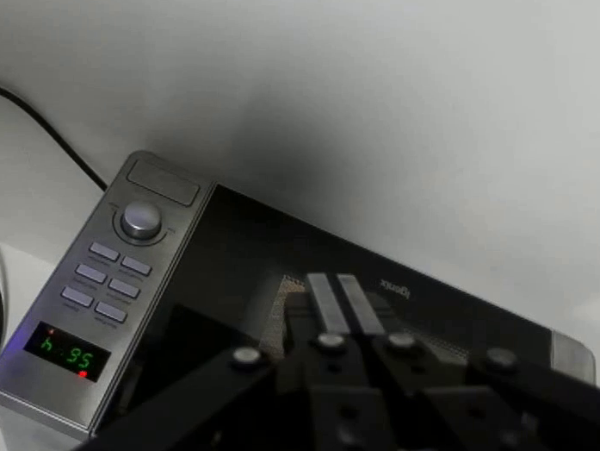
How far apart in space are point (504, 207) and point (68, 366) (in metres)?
0.344

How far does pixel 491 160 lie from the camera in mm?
447

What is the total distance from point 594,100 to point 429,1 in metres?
0.120

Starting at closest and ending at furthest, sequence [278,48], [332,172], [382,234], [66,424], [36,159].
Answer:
[66,424], [278,48], [332,172], [382,234], [36,159]

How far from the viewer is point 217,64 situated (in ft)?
1.446

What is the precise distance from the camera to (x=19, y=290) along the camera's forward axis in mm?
709

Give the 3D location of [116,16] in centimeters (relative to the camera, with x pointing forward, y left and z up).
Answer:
(43.0, 13.7, 15.6)

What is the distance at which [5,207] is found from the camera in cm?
66.8

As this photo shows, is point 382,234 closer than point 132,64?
No

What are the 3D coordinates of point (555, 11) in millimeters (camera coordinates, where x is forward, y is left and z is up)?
(361, -142, 120)

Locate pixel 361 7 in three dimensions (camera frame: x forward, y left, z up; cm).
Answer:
(38.3, -3.7, 13.6)

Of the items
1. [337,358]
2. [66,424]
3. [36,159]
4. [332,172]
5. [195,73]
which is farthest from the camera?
[36,159]

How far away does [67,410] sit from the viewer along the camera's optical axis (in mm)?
369

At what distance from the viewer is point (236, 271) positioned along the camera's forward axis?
0.471 metres

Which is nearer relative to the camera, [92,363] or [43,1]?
[92,363]

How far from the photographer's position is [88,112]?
0.512 metres

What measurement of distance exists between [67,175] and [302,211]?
0.252 m

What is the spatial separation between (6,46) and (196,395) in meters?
0.476

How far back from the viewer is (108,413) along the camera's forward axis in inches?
14.87

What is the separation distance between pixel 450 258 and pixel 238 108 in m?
0.225

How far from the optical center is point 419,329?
0.499m

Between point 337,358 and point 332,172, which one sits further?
point 332,172

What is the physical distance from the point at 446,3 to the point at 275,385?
314 mm
